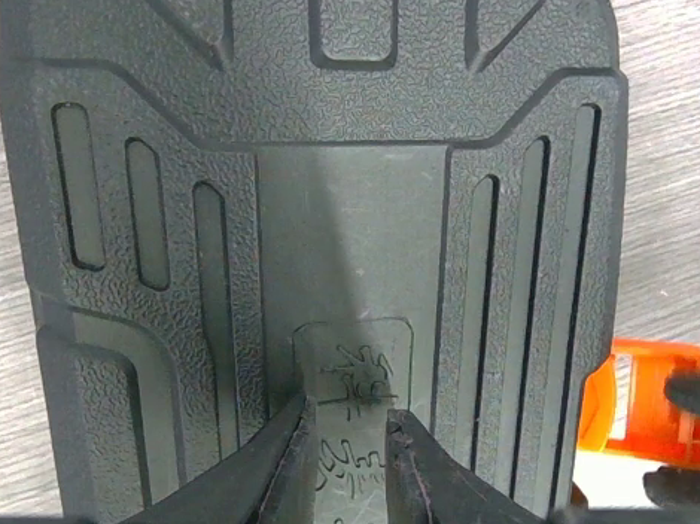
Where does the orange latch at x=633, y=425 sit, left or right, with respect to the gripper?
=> right
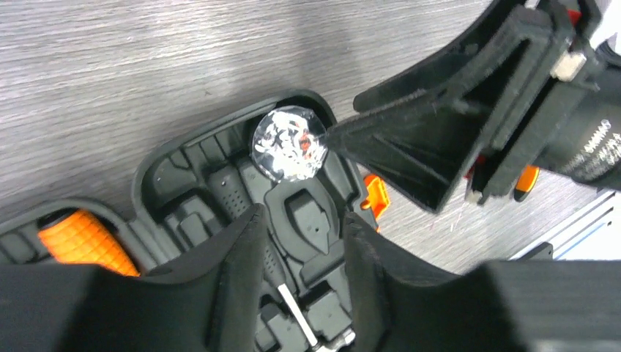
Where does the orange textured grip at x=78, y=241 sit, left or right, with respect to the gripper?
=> left
